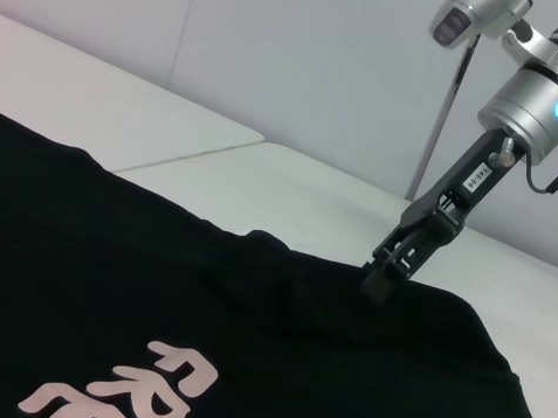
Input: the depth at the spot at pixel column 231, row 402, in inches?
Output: 15.4
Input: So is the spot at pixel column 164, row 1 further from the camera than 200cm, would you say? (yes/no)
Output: No.
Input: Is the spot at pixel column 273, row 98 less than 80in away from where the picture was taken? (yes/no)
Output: Yes.
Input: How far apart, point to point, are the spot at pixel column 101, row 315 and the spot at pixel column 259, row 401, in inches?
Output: 4.2
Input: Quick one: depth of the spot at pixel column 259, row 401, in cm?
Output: 39.9
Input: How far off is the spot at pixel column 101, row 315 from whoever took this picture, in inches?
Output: 16.9
